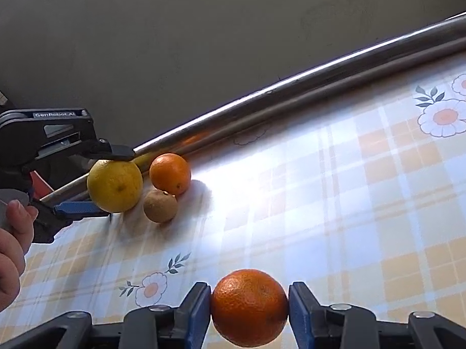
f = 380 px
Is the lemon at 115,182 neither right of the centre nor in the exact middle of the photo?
yes

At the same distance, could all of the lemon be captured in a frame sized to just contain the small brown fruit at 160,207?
no

